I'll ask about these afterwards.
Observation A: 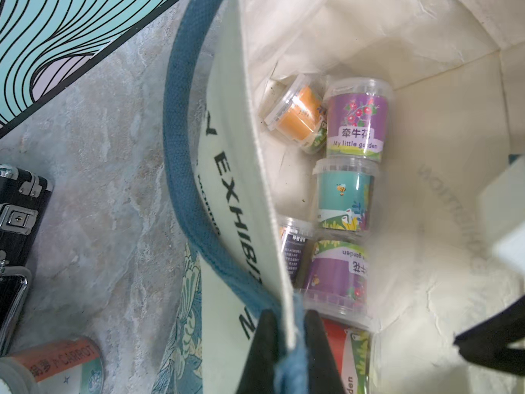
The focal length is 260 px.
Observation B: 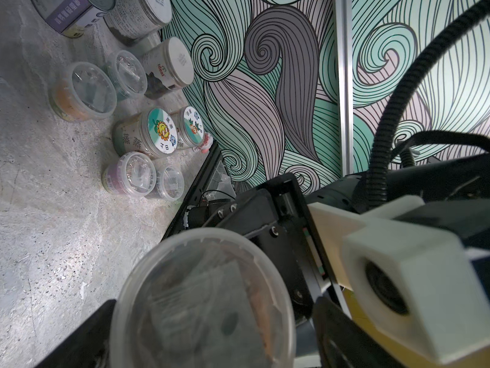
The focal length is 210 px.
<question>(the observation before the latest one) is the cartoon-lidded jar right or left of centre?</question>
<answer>right</answer>
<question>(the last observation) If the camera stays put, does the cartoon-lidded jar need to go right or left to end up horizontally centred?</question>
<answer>right</answer>
